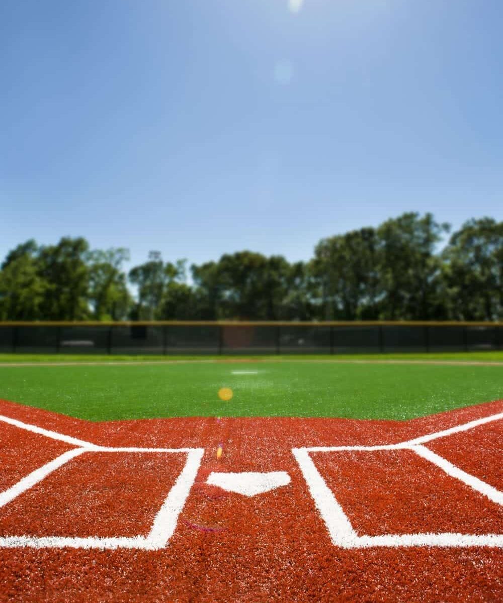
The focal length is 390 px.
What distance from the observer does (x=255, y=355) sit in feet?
78.1

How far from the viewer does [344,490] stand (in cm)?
316

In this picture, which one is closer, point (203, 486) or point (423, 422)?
point (203, 486)

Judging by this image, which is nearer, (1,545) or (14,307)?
(1,545)

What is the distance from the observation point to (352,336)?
24984mm

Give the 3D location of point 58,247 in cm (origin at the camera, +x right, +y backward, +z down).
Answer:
(-2566, -5197, -713)

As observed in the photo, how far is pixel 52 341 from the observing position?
23.7 metres

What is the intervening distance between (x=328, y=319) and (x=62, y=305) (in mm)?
36260

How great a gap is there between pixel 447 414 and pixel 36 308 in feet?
171

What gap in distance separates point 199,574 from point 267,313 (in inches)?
2405

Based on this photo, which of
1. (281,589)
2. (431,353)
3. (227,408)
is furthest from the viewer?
(431,353)

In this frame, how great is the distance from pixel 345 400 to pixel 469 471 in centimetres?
340

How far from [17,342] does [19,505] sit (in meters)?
24.2

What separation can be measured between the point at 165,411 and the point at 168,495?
2.99 meters

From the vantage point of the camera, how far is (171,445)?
4301 millimetres

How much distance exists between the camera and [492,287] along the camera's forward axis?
45.5 m

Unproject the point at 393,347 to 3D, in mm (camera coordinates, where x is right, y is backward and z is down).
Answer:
(9062, -25000, 2946)

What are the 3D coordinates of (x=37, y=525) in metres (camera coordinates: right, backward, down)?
(-1.45, -2.65, 1.52)

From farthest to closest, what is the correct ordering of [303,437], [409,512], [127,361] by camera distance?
[127,361], [303,437], [409,512]

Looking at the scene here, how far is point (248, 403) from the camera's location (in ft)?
21.9

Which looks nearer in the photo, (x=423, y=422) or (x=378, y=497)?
(x=378, y=497)

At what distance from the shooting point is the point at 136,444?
4320mm

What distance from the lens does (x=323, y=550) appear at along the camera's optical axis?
94.1 inches
